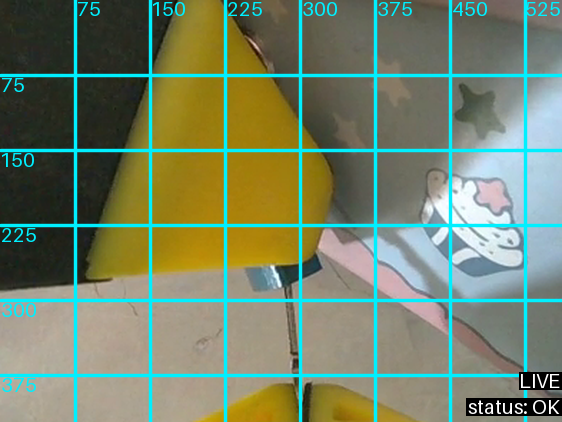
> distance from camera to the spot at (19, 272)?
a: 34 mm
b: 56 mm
b
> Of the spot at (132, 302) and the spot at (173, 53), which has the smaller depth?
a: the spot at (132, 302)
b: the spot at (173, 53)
b
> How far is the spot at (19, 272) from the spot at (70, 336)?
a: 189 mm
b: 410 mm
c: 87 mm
a
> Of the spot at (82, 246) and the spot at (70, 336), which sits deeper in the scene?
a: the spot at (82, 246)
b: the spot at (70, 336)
b
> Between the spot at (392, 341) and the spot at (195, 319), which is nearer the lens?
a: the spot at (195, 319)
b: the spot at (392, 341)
b
